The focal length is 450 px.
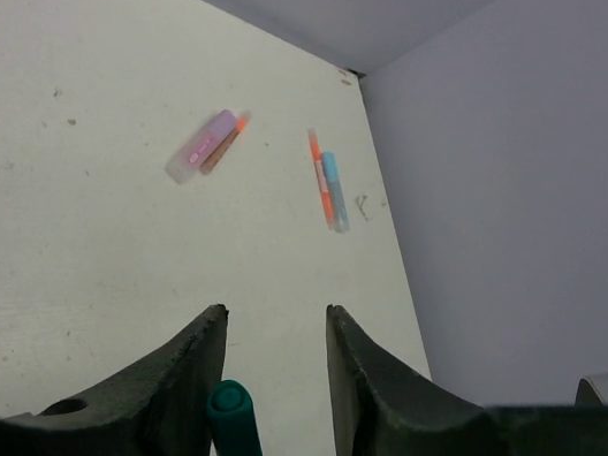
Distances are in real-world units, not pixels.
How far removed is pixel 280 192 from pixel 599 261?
461mm

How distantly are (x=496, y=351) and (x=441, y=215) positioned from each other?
24.0 cm

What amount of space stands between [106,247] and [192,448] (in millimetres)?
324

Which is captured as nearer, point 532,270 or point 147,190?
point 147,190

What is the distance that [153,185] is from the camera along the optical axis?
436 mm

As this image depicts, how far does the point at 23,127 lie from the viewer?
0.359 metres

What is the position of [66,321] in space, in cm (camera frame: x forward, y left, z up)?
(34.0, 18.2, -7.2)

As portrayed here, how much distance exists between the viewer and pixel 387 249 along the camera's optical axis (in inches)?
29.05

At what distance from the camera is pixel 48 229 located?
0.350m

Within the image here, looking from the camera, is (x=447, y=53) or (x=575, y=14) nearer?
(x=575, y=14)

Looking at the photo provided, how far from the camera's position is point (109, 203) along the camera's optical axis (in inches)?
15.57

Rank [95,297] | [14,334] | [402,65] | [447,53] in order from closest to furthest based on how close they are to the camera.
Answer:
1. [14,334]
2. [95,297]
3. [447,53]
4. [402,65]

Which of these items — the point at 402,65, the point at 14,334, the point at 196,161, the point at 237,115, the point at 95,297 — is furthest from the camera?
the point at 402,65

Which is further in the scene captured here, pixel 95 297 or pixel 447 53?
pixel 447 53

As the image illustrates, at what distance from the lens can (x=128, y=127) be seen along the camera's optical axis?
0.434 meters

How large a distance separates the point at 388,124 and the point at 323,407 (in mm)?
541

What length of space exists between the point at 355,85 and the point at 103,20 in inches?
18.66

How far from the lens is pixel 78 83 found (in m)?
0.407

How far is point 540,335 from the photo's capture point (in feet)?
2.199

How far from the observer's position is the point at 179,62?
1.666 feet

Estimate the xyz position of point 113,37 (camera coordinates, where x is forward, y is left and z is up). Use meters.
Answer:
(0.451, 0.191, 0.190)

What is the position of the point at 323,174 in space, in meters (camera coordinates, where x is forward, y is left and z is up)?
(0.654, -0.027, 0.077)

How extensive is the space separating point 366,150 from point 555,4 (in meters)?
0.355
